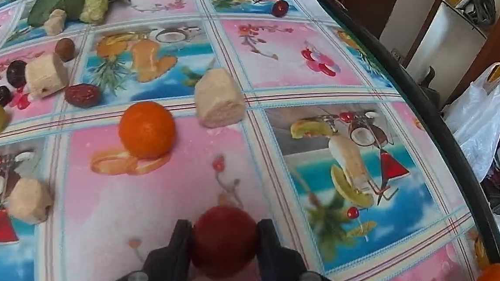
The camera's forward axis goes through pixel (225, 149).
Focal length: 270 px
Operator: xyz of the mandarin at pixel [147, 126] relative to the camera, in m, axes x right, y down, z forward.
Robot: -0.043, -0.018, 0.150
